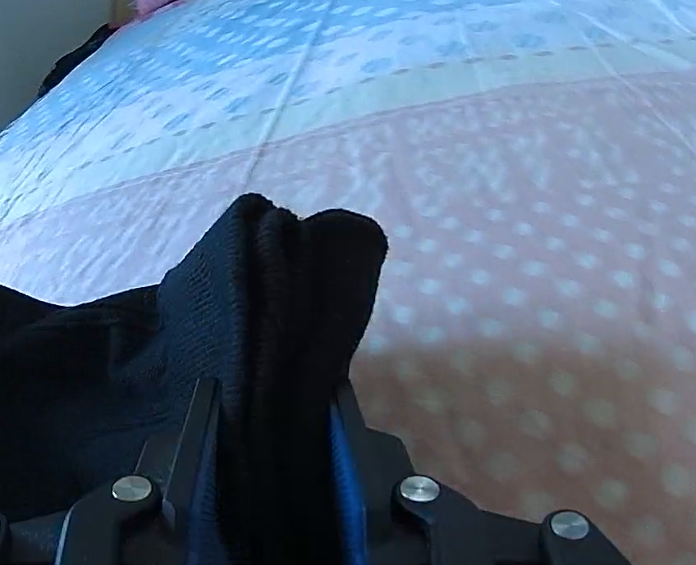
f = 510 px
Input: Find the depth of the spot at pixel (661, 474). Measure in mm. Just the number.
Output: 137
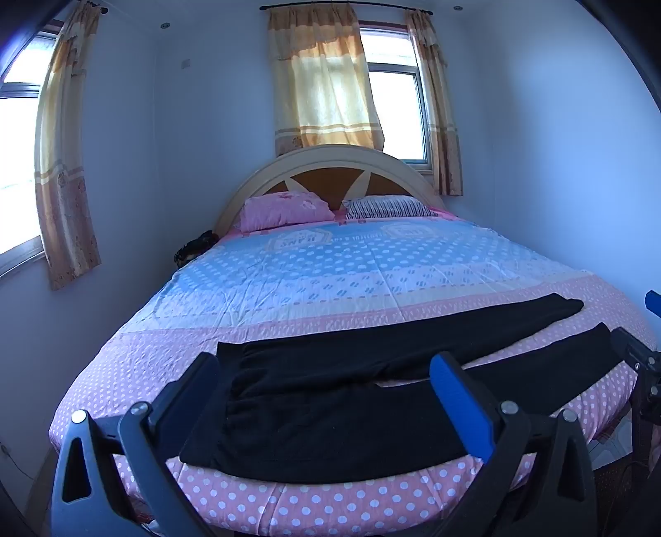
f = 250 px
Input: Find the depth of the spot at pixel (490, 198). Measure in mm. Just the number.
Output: 1886
